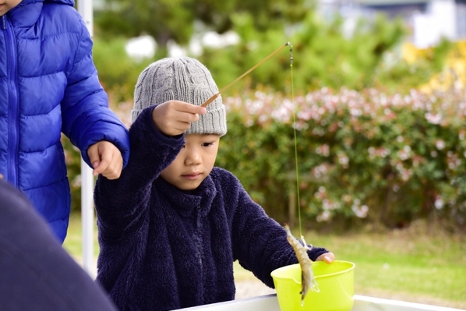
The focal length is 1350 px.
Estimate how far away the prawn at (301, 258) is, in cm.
223.0
